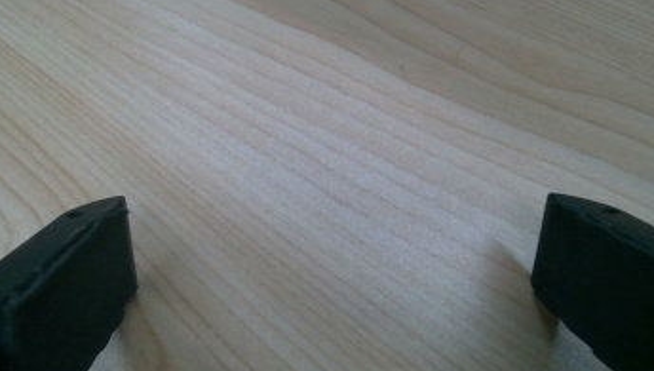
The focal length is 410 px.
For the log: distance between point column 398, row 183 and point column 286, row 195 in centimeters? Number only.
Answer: 3.0
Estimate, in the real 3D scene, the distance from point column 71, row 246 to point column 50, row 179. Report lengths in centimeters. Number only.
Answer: 5.5
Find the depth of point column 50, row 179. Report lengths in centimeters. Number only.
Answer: 10.5
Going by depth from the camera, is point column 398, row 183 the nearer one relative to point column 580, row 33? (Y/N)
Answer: Y.
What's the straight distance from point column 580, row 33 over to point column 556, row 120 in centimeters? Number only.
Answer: 3.9
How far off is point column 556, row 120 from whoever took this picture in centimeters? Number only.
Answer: 12.6
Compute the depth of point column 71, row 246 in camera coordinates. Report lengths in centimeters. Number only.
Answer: 6.3
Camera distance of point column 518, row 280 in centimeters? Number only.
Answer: 10.4
